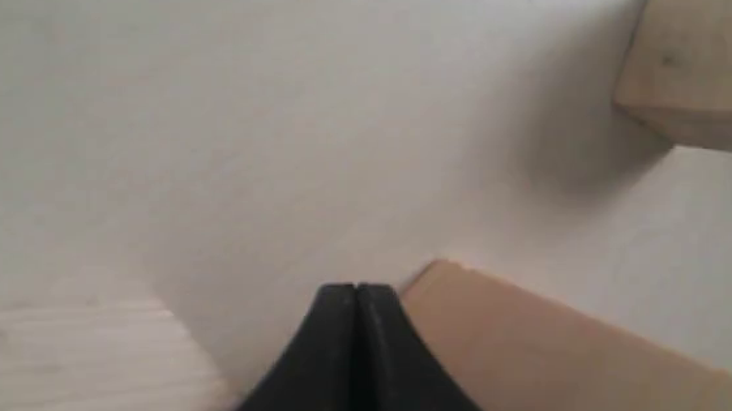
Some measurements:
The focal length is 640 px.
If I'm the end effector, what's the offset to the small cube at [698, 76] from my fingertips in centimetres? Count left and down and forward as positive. [-9.3, -3.1, 7.4]
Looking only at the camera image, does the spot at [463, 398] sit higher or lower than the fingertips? lower
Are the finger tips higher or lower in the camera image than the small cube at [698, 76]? lower
